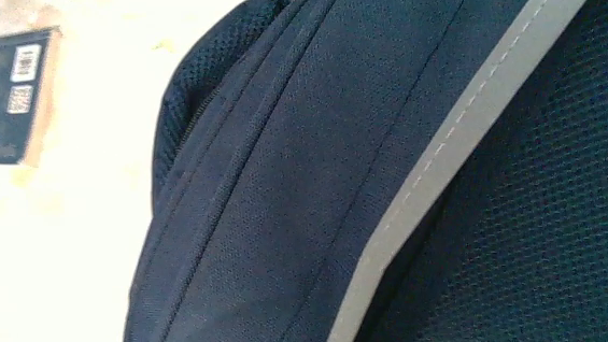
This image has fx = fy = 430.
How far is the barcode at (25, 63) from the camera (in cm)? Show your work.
True size: about 3.4 cm
Edge pixels: (22, 80), (29, 44)
Size in pixels = sqrt((29 - 22)^2 + (80 - 44)^2) = 37 px
Depth = focal length * true size / size in pixels = 430 * 3.4 / 37 = 39.5 cm
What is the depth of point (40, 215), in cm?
36.4
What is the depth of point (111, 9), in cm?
36.0
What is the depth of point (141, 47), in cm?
34.0
